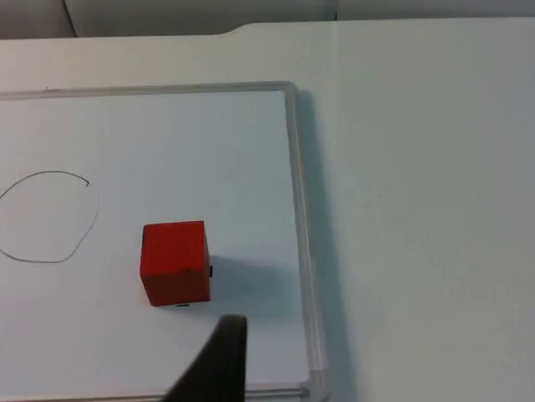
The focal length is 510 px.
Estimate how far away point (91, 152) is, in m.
0.550
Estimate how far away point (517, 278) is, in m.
0.441
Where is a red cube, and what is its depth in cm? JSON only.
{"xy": [175, 263], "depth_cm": 38.5}
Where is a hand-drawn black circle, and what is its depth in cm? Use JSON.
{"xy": [46, 219], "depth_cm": 48.9}
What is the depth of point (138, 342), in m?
0.406
